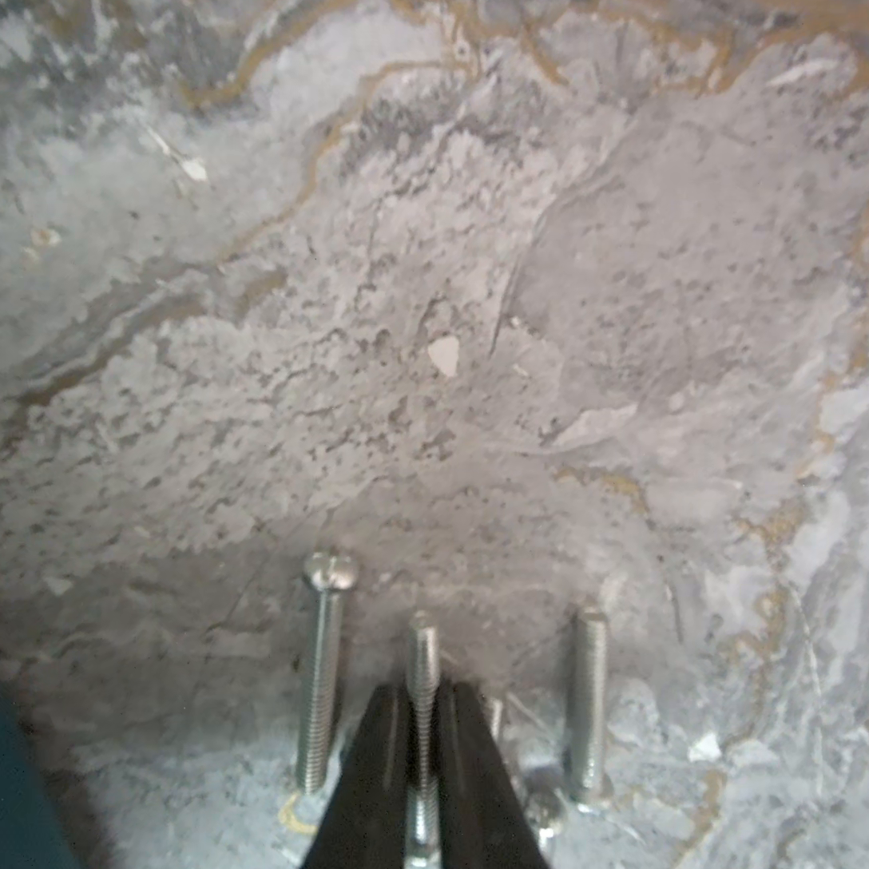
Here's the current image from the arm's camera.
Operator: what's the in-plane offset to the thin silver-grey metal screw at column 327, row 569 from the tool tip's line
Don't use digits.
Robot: Left: two centimetres, then up: two centimetres.
